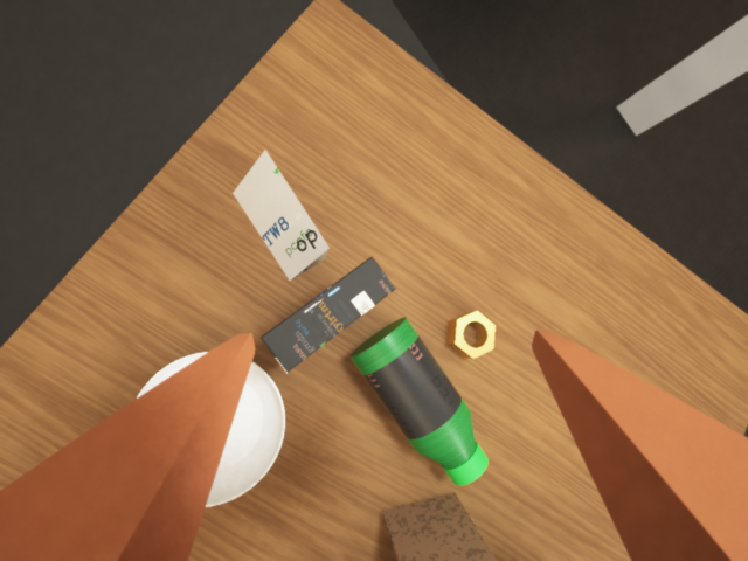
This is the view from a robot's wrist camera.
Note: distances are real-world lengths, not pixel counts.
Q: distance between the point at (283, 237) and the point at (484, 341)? About 17.2 centimetres
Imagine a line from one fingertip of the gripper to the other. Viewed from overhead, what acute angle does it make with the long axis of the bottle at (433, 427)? About 55°
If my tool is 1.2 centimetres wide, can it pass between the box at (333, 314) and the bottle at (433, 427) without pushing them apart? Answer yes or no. Yes
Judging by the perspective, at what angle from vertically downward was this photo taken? About 15°
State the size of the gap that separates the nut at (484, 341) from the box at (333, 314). About 7.2 centimetres
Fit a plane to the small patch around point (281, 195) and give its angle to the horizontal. About 54°
